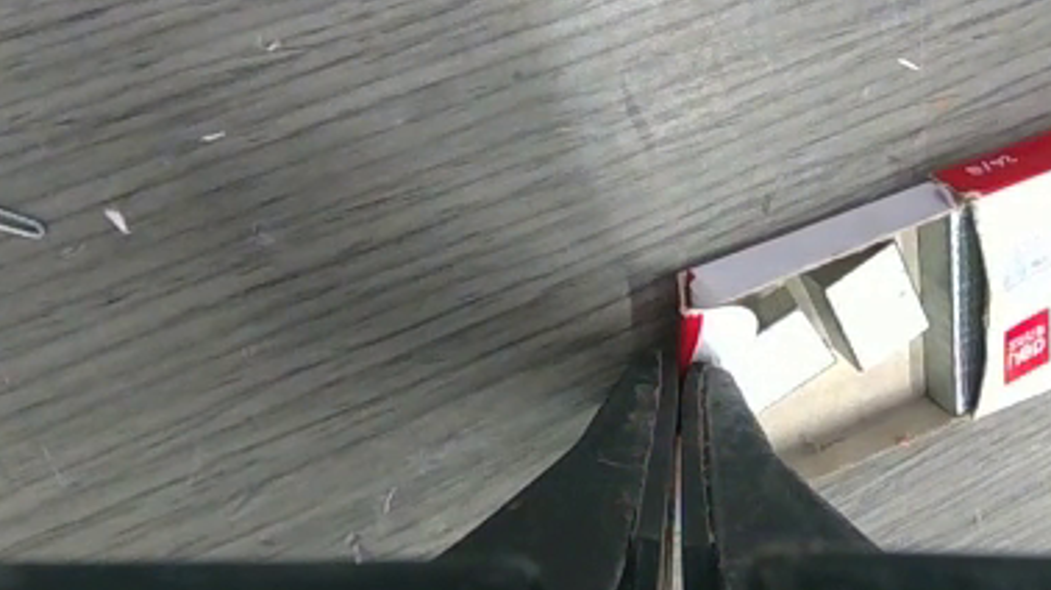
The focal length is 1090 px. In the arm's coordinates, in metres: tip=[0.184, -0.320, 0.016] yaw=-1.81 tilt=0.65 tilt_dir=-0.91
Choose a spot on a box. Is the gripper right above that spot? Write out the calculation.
Box: at (955, 296)
Where the gripper would land: (661, 371)
Offset right in the image ≈ 0.040 m
Offset up in the image ≈ 0.009 m
Image right, in the arm's axes = (cos(yaw), sin(yaw)) = (cos(-1.81), sin(-1.81)) = (-0.237, -0.972)
Image up, in the arm's axes = (-sin(yaw), cos(yaw)) = (0.972, -0.237)
Move = offset right · image right + offset up · image up = 0.040 · (-0.237, -0.972) + 0.009 · (0.972, -0.237) = (-0.001, -0.041) m
New position = tip + move = (0.184, -0.320) + (-0.001, -0.041) = (0.183, -0.361) m
Length of the move = √((-0.001)² + (-0.041)²) = 0.041 m
Lined up (within 0.02 m)? 0.041 ≥ 0.02, so no
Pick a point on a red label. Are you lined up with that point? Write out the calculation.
Red label: at (1024, 343)
Where the gripper would land: (661, 371)
Offset right in the image ≈ 0.054 m
Offset up in the image ≈ 0.000 m
Image right, in the arm's axes = (cos(yaw), sin(yaw)) = (cos(-1.81), sin(-1.81)) = (-0.237, -0.972)
Image up, in the arm's axes = (-sin(yaw), cos(yaw)) = (0.972, -0.237)
Move = offset right · image right + offset up · image up = 0.054 · (-0.237, -0.972) + 0.000 · (0.972, -0.237) = (-0.013, -0.052) m
New position = tip + move = (0.184, -0.320) + (-0.013, -0.052) = (0.171, -0.372) m
Length of the move = √((-0.013)² + (-0.052)²) = 0.054 m
Lined up (within 0.02 m)? 0.054 ≥ 0.02, so no
